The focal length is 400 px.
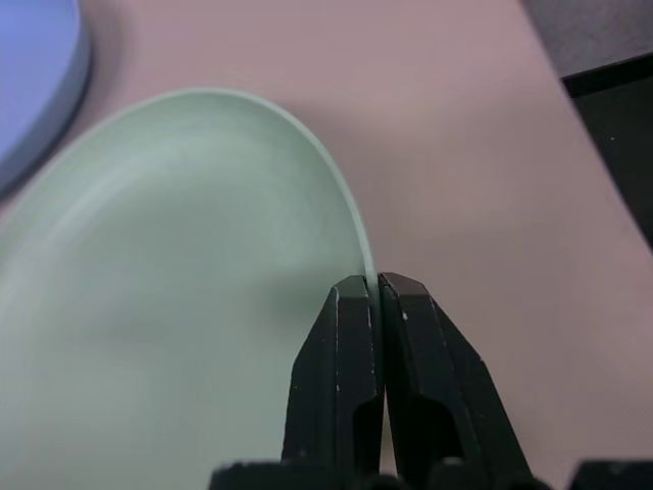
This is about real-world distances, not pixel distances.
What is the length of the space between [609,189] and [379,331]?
9.5cm

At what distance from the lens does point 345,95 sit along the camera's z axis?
0.167m

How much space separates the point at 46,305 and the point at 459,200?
0.570 ft

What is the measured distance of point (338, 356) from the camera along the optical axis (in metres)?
0.069

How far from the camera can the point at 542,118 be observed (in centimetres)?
14.1

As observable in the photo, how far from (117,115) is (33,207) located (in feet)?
0.193

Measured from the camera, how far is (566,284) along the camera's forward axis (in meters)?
0.118

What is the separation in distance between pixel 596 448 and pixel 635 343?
3.0 centimetres

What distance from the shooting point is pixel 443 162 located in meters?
0.143

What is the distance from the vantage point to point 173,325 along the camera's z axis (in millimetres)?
139

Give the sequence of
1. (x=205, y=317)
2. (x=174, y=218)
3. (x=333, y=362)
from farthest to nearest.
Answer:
(x=174, y=218), (x=205, y=317), (x=333, y=362)

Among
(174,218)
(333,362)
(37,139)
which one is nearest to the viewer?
(333,362)

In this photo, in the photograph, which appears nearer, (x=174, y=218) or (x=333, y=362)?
(x=333, y=362)

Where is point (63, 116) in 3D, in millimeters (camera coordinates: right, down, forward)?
(-136, -68, 208)

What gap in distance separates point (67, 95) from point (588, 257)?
0.800ft

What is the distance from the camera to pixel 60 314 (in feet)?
0.548

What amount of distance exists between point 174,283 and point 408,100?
113mm

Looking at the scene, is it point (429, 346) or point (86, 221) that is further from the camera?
point (86, 221)

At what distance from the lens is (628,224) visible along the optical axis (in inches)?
4.73

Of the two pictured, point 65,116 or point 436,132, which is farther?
point 65,116

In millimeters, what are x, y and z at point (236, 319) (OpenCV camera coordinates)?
(-28, 23, 129)

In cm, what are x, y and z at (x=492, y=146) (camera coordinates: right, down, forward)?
(6.0, -3.6, 14.2)

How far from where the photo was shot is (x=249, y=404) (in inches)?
4.60
